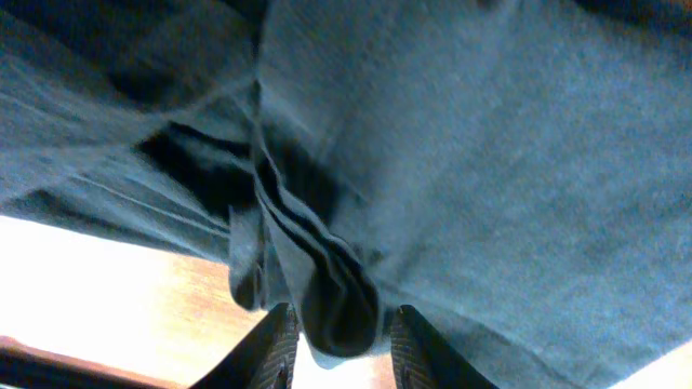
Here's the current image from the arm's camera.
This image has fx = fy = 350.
So how far away from us is point 473,331 in this picture? No need to be exact.
153 mm.
Camera distance of point 481,247? No need to be exact.
133 mm.
I'd like the distance from the camera to point 235,325. No need to be exact.
216 mm.
How far is point 203,306 from where the picture was taken? No need to be exact.
207 mm.
Give the depth of point 476,215 relative to the camera. No need to be exact.
127 mm.
From this vantage point, how far off is point 202,144? No need to be exact.
131 mm.
